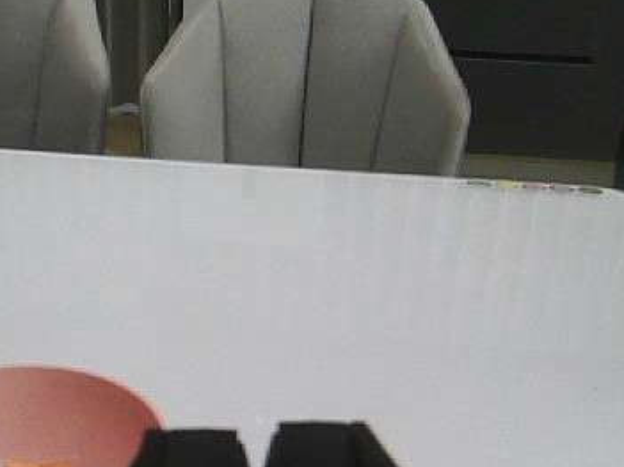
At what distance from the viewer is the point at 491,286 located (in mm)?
656

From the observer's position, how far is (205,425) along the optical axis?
453 mm

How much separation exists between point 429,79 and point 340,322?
667 mm

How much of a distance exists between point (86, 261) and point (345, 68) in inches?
27.25

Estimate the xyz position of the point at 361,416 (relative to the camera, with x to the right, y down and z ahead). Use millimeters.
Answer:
(27, 100, 476)

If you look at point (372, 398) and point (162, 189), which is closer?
point (372, 398)

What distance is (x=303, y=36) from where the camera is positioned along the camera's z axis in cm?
126.7

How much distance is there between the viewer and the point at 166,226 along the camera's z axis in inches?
28.51

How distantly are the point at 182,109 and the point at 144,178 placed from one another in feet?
1.266

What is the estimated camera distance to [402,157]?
1.209m

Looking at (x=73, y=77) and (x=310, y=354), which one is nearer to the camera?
(x=310, y=354)

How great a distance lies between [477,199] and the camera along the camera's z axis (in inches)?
32.94

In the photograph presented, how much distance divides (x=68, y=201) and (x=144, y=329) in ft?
0.833

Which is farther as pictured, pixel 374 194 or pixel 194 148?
pixel 194 148

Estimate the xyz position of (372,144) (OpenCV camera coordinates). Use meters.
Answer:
(0.085, -0.125, 1.242)

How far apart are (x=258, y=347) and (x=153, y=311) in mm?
83

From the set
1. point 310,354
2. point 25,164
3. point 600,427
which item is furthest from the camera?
point 25,164

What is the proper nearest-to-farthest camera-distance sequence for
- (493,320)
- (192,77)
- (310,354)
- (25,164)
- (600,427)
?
(600,427) < (310,354) < (493,320) < (25,164) < (192,77)

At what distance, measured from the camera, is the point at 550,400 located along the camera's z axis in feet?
1.686

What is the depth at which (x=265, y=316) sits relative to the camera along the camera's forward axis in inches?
22.89

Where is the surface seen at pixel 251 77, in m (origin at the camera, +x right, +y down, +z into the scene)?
(-0.087, -0.224, 1.250)

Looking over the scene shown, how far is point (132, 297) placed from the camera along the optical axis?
59.5 cm

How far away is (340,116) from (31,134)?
1.501ft
